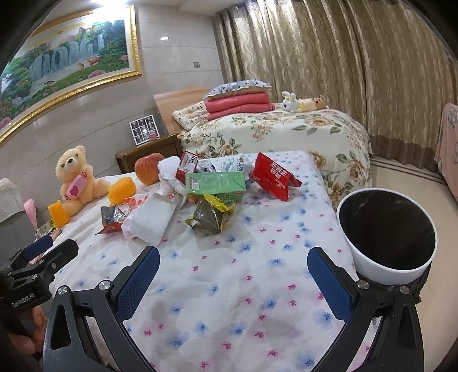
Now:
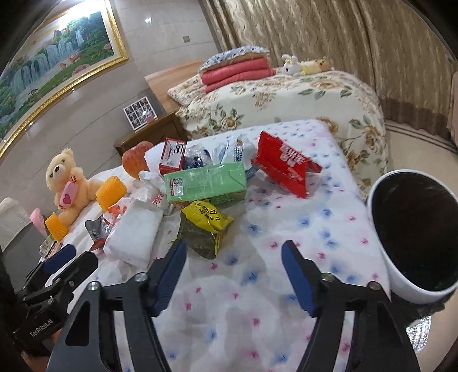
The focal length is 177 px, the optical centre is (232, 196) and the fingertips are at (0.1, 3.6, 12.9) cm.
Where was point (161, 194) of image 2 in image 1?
[175, 193]
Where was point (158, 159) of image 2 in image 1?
[174, 166]
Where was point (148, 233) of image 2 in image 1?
[164, 218]
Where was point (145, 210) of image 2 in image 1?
[163, 201]
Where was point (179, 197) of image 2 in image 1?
[195, 191]
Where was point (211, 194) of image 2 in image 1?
[219, 191]
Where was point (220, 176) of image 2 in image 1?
[227, 180]
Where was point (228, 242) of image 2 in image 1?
[229, 227]
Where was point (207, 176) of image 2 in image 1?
[217, 179]
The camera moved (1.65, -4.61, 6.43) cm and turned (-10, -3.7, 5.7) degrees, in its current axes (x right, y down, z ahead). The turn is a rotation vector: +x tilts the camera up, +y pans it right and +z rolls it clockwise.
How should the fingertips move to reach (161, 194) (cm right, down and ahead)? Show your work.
In image 1: (175, 193)
Lens distortion: small
With the camera's turn undone = (175, 193) rotated by (10, 3.7, -5.7) degrees = (185, 167)
Disparity in y = 167 − 194 = -27 px
Pixels from centre = 167 − 196 = -29 px
Depth = (focal length × move down − pixels from centre × move ahead) ÷ disparity = (177 × (-4.61) − (-29) × 6.43) ÷ (-27) = (-815.97 − (-186.47)) ÷ (-27) = -629.5 ÷ (-27) = 23.3 cm
Right of the camera ≈ -9.9 cm
Down from the camera ≈ -0.3 cm
Offset = (right, down, depth) − fingertips = (-9.9, -0.3, 23.3) − (0.1, 3.6, 12.9) = (-10.0, -3.9, 10.4) cm
Between the fingers? no
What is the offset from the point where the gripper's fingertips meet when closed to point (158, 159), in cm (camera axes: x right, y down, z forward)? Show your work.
In image 1: (174, 166)
Lens distortion: too large to triangulate
Depth by eye ≈ 30.7 cm
Right of the camera ≈ -13.9 cm
Down from the camera ≈ -7.0 cm
Offset = (right, down, depth) − fingertips = (-13.9, -7.0, 30.7) − (0.1, 3.6, 12.9) = (-14.0, -10.6, 17.8) cm
Between the fingers? no
